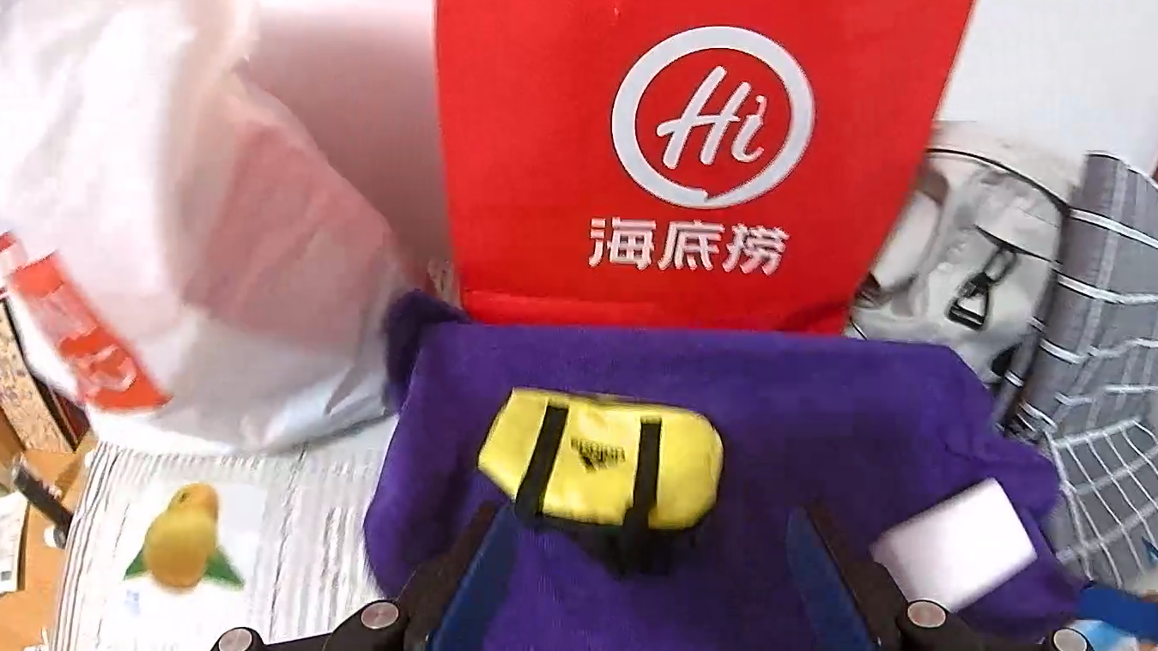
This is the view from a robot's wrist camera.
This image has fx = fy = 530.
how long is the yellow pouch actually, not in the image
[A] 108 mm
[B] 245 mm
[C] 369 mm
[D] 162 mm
A
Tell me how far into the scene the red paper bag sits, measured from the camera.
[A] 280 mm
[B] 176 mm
B
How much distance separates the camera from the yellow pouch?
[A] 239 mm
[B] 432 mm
A
